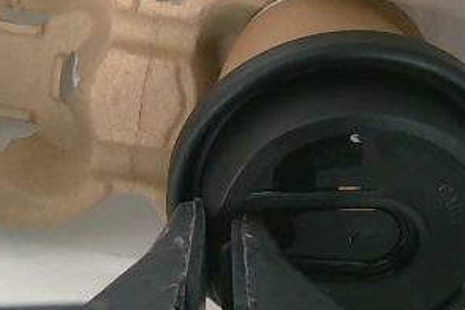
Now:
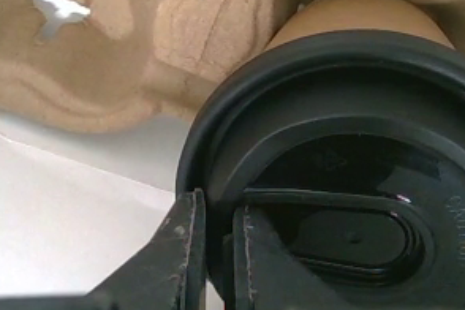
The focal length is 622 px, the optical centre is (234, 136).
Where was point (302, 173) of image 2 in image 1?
moved
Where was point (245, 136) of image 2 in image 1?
moved
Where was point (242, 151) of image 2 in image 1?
moved
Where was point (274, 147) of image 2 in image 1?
moved
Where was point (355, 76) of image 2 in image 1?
moved
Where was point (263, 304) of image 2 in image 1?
on the gripper
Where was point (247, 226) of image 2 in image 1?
on the gripper
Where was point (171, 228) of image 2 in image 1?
on the gripper
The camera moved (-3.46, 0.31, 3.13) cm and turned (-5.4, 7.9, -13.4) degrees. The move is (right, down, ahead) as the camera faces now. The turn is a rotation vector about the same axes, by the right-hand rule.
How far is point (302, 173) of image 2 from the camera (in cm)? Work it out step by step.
Match in image 1: it moved, so can't triangulate
Depth by eye: about 13.7 cm
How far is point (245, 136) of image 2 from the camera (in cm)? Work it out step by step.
Match in image 1: it moved, so can't triangulate
Depth by eye: about 13.5 cm
